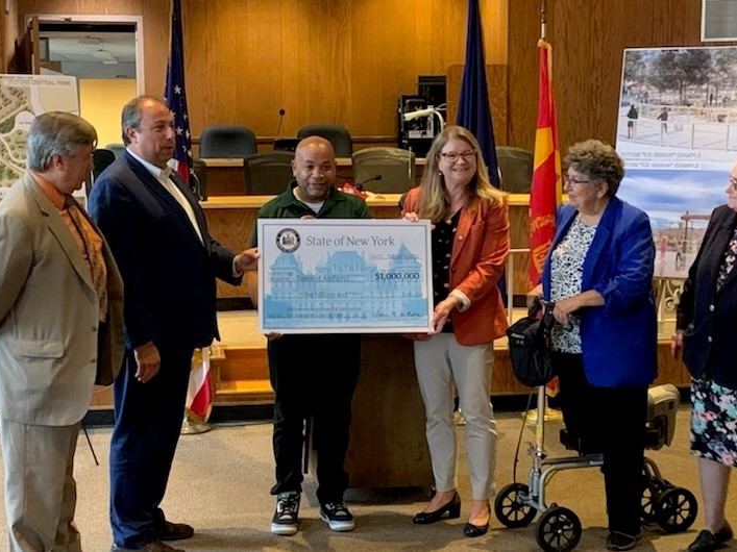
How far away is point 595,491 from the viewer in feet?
13.3

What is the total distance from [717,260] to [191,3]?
28.3 ft

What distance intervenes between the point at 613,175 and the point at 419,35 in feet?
27.0

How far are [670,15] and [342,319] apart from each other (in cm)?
391

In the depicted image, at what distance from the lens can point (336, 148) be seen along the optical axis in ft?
31.9

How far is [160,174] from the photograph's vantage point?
3.17 meters

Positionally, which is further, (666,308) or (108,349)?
(666,308)

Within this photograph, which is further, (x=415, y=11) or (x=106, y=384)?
(x=415, y=11)

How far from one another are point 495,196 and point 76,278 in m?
1.50

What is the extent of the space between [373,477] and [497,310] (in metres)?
0.92

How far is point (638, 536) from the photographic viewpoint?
343 cm

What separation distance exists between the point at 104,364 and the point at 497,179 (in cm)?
281

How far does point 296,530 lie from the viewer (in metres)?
3.61

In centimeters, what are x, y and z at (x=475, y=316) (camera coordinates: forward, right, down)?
(345, 38, 14)

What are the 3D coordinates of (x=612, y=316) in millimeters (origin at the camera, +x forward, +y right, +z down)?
(3210, 809, 133)

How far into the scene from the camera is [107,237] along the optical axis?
3033mm

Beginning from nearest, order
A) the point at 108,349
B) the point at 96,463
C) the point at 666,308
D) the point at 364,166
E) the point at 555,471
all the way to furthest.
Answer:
the point at 108,349
the point at 555,471
the point at 96,463
the point at 666,308
the point at 364,166

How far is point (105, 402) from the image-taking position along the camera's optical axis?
4981 millimetres

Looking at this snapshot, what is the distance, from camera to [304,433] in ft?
12.7

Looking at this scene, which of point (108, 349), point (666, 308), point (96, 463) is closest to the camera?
point (108, 349)

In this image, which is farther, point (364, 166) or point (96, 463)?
point (364, 166)

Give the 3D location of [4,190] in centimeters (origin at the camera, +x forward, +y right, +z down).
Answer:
(485, -181, -43)

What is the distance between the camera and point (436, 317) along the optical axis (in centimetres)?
338
